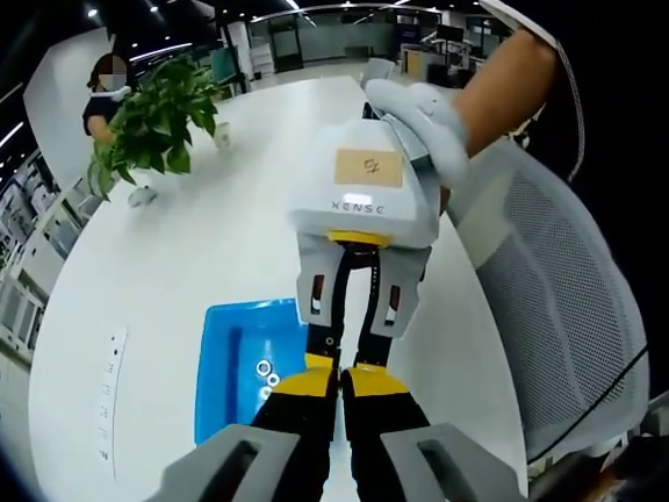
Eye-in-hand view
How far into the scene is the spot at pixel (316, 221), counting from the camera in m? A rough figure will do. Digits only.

0.09

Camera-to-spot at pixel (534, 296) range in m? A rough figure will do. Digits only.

0.25

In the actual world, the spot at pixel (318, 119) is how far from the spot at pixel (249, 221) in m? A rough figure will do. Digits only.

0.51

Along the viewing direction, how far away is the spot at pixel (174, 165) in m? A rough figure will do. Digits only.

0.44

